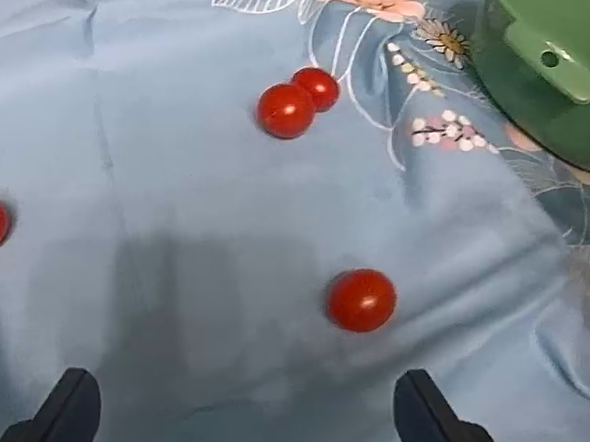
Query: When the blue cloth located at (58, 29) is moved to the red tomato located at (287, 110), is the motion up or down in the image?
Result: Down.
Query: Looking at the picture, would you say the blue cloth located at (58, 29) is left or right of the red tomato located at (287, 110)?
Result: Left.
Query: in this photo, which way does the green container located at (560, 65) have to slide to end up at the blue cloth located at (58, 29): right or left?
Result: Left.
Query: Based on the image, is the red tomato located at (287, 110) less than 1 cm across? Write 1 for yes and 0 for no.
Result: 0
